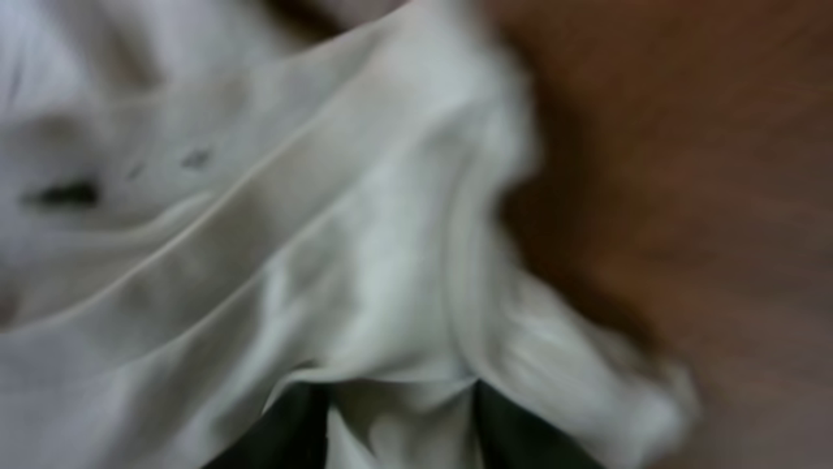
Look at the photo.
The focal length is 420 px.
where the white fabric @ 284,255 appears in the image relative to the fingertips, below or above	Above.
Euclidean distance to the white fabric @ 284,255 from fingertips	1.7 inches.
